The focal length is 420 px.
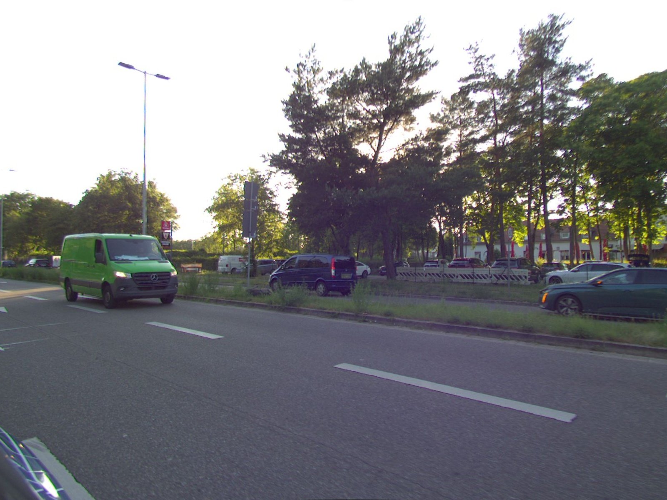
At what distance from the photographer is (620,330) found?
6647 millimetres

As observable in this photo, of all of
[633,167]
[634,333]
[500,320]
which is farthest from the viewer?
[633,167]

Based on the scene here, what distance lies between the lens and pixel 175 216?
62318 millimetres

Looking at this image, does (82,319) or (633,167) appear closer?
(82,319)

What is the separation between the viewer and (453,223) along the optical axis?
38.8 m

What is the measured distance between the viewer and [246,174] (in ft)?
114

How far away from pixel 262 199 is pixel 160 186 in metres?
33.6

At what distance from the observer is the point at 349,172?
2189 cm

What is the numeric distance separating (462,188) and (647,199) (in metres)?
17.7

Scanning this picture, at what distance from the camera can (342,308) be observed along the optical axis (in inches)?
413

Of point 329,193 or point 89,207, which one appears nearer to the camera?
point 329,193

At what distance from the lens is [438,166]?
23754mm

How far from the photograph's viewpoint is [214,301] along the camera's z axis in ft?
45.0

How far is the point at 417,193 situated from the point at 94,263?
1354 cm

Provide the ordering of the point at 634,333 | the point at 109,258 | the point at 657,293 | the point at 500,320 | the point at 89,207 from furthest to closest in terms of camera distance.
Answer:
the point at 89,207
the point at 109,258
the point at 657,293
the point at 500,320
the point at 634,333

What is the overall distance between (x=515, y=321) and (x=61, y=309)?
515 inches

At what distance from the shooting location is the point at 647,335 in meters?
6.19

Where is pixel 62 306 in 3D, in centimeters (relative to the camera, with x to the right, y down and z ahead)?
(-908, 184, 1438)

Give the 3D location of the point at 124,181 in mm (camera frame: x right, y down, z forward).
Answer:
(-26439, -8417, 53967)

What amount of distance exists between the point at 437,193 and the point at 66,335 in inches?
677

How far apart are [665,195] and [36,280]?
42.5 m

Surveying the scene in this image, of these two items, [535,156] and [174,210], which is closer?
[535,156]

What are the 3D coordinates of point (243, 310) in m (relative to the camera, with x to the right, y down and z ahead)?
(-2.63, 1.71, 12.29)
